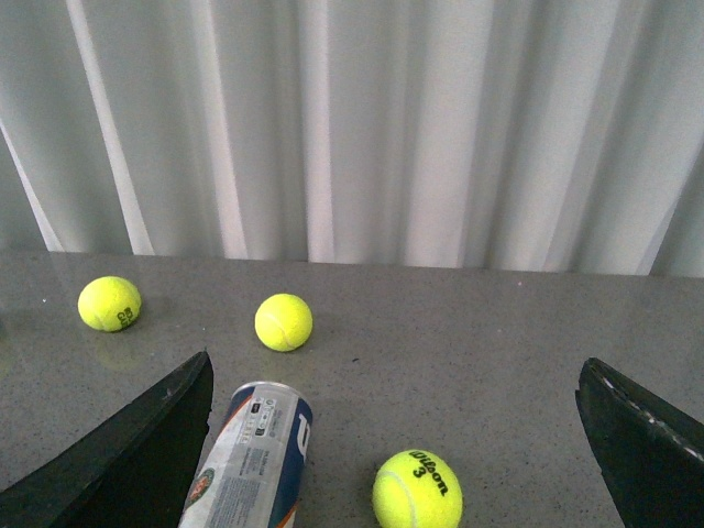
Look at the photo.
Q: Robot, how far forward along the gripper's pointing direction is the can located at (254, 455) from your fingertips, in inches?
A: 5 in or so.
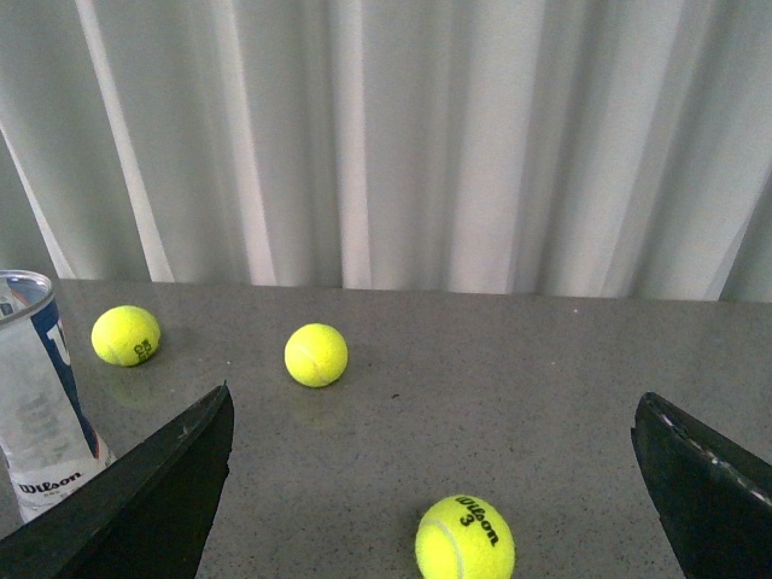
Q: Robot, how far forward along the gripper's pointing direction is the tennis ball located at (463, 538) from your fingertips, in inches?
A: 5 in or so.
